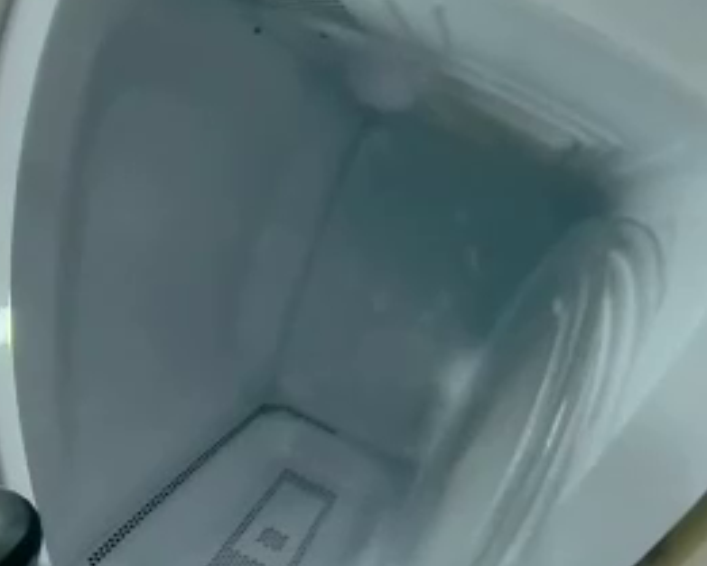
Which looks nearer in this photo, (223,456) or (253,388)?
(223,456)

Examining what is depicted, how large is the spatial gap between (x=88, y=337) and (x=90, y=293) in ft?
0.067

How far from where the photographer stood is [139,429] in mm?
235

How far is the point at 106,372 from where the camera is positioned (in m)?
0.200

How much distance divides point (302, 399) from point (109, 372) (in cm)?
21.5

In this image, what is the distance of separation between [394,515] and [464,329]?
0.172m

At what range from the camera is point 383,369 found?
0.363 metres

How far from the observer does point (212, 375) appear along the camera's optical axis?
1.047 feet

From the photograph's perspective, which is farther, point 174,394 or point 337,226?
point 337,226

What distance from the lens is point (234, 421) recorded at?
35.1 cm

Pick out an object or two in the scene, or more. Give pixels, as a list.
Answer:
- glass turntable plate (540, 385)

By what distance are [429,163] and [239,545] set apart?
0.313 metres

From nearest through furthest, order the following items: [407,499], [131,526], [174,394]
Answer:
[131,526]
[174,394]
[407,499]

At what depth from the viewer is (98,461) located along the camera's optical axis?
7.82 inches

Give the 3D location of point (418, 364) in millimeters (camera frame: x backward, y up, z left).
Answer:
(-351, -70, -56)

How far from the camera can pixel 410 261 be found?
0.338 metres

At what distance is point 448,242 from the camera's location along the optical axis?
0.324 m

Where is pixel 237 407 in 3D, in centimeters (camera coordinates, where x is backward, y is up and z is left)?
(-35.5, -10.5, 10.6)
